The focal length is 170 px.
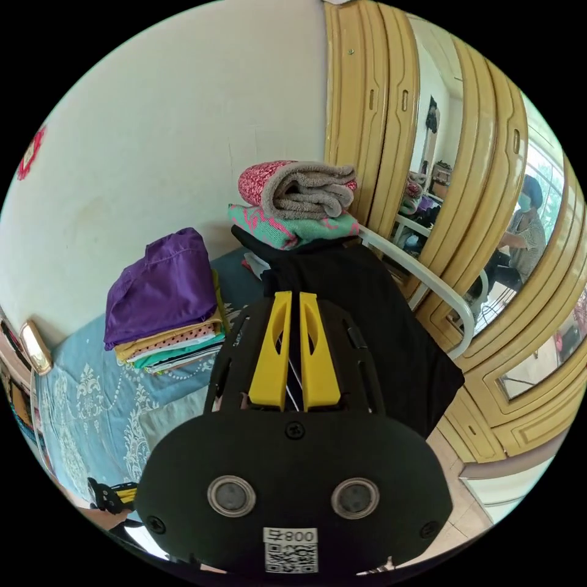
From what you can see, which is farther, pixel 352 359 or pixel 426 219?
pixel 426 219

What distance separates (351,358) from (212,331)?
1.113ft

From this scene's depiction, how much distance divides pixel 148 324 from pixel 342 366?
0.359 m

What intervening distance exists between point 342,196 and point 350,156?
37.3 centimetres

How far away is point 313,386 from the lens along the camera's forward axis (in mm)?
64

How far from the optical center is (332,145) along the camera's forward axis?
21.52 inches

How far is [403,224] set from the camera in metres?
0.580

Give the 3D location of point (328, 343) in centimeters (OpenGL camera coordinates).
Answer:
(1.5, -2.1, -8.1)

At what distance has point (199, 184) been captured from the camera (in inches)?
17.33

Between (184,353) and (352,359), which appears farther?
(184,353)

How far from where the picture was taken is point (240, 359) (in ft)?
0.237

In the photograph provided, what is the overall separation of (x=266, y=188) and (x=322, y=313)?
0.271 metres

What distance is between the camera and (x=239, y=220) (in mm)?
420

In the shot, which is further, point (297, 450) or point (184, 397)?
point (184, 397)

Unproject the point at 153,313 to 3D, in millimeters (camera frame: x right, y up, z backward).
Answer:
(-284, -29, -272)

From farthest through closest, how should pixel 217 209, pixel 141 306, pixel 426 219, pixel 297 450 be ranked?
1. pixel 426 219
2. pixel 217 209
3. pixel 141 306
4. pixel 297 450

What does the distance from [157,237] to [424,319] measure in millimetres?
1000

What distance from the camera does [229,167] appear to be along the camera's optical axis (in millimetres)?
457

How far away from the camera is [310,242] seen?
1.321 ft

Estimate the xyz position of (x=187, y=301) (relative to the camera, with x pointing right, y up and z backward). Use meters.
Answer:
(-0.221, -0.005, -0.310)

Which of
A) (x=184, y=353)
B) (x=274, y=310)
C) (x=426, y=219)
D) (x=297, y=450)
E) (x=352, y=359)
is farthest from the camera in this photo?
(x=426, y=219)

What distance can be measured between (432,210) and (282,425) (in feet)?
3.547

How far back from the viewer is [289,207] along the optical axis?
0.311 metres
